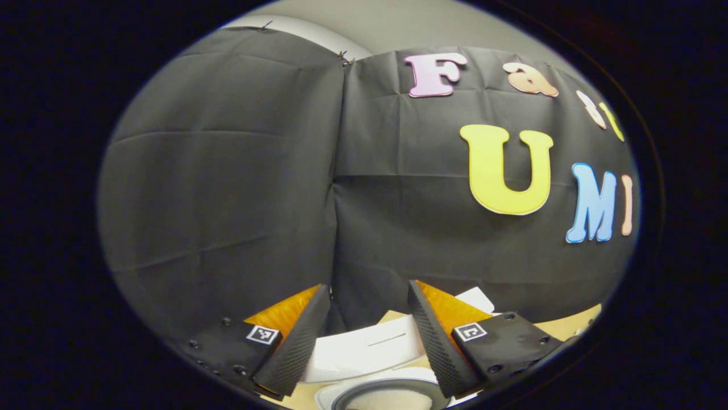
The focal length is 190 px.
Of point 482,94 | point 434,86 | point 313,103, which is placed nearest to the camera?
point 482,94

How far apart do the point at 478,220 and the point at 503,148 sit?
0.294m

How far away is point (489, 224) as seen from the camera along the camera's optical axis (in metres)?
0.491

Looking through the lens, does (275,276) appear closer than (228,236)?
No

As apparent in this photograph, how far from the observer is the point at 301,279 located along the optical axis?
0.704 meters

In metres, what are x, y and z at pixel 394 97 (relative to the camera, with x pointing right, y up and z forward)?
(0.137, 0.570, 0.680)

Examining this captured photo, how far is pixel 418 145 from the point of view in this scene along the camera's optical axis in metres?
0.627

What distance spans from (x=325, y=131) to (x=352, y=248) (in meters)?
0.616

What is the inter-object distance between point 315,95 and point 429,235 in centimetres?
85.0

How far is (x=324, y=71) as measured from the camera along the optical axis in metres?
0.687

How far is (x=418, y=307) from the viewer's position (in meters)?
0.112

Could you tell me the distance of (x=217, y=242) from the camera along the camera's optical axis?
43.1 centimetres

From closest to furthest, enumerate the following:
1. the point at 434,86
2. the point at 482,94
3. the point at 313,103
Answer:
the point at 482,94 → the point at 434,86 → the point at 313,103

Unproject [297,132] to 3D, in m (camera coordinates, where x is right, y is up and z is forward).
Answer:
(-0.277, 0.346, 0.646)

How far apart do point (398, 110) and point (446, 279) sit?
2.610 feet

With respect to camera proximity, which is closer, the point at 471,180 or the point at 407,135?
the point at 471,180

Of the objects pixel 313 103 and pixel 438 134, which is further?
pixel 313 103

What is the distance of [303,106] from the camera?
647 mm

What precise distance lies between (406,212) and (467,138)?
381 mm

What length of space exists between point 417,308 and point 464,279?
22.36 inches

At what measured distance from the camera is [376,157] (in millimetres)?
724

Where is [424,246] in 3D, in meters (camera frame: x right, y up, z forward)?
(0.214, -0.162, 0.615)

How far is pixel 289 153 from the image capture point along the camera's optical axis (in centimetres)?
63.3
